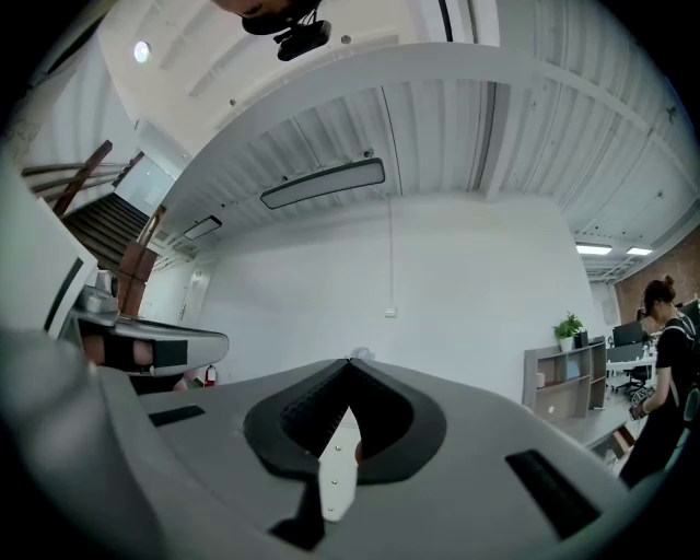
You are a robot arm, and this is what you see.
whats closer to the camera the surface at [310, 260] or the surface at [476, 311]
surface at [476, 311]
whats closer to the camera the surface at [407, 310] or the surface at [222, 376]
surface at [407, 310]
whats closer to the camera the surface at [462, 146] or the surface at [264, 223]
surface at [462, 146]
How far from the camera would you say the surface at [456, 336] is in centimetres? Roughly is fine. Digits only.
102
